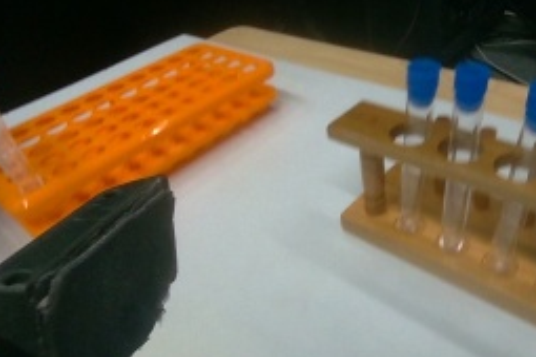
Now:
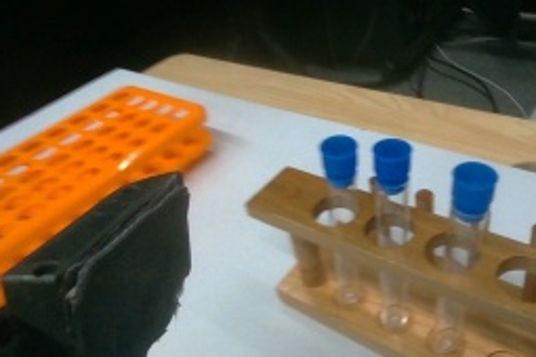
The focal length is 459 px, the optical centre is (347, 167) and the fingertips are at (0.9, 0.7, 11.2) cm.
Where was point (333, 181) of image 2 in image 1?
[413, 99]
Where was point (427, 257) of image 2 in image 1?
[495, 171]
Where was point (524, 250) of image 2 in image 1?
out of view
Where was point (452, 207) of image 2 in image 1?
[524, 120]
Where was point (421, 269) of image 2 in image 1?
[489, 179]
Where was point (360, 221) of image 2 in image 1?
[433, 142]
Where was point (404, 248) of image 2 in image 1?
[473, 164]
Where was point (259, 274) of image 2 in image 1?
[322, 208]
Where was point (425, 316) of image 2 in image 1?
[481, 243]
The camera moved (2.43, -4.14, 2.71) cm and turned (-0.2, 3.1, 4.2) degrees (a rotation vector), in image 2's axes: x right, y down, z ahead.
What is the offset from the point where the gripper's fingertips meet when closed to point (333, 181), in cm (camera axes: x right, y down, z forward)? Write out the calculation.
Same point in image 1: (413, 99)
Lens distortion: small
With the camera's turn undone = (413, 99) rotated by (0.2, -3.1, -4.2) degrees = (383, 94)
Shift in y = 94 - 181 = -87 px
Pixels from centre = 94 - 167 = -73 px
Depth = (focal length * move down - pixels from centre * move ahead) / shift = (459 * (-4.14) - (-73) * 2.71) / (-87) = (-1900.26 - (-197.83)) / (-87) = -1702.43 / (-87) = 19.6 cm
Right of the camera = (x - centre x) * depth / focal length = (333 - 347) * 19.6 / 459 = -0.6 cm
Down from the camera = (y - centre y) * depth / focal length = (181 - 167) * 19.6 / 459 = 0.6 cm
From the fingertips = (right, down, depth) - fingertips = (-0.6, 0.6, 19.6) - (0.9, 0.7, 11.2) = (-1.5, -0.1, 8.4) cm
Between the fingers? no
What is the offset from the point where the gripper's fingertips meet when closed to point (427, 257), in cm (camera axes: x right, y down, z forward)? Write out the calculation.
Same point in image 1: (495, 171)
Lens distortion: small
With the camera's turn undone = (495, 171) rotated by (0.2, -3.1, -4.2) degrees = (468, 160)
Shift in y = 160 - 257 = -97 px
Pixels from centre = 160 - 167 = -7 px
Depth = (focal length * move down - pixels from centre * move ahead) / shift = (459 * (-4.14) - (-7) * 2.71) / (-97) = (-1900.26 - (-18.97)) / (-97) = -1881.29 / (-97) = 19.4 cm
Right of the camera = (x - centre x) * depth / focal length = (427 - 347) * 19.4 / 459 = 3.4 cm
Down from the camera = (y - centre y) * depth / focal length = (257 - 167) * 19.4 / 459 = 3.8 cm
From the fingertips = (right, down, depth) - fingertips = (3.4, 3.8, 19.4) - (0.9, 0.7, 11.2) = (2.5, 3.1, 8.2) cm
Between the fingers? no
